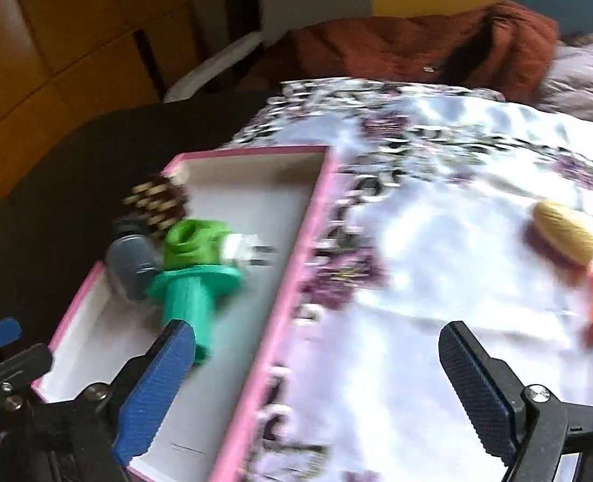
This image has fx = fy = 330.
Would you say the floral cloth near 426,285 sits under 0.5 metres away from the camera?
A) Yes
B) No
A
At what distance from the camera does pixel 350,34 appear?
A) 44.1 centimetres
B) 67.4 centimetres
B
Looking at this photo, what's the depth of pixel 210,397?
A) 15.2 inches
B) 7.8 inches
B
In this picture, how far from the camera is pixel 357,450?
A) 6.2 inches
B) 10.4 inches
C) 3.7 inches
A
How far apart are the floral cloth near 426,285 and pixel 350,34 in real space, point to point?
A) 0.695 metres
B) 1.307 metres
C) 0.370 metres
A
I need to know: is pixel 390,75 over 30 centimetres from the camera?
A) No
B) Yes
B
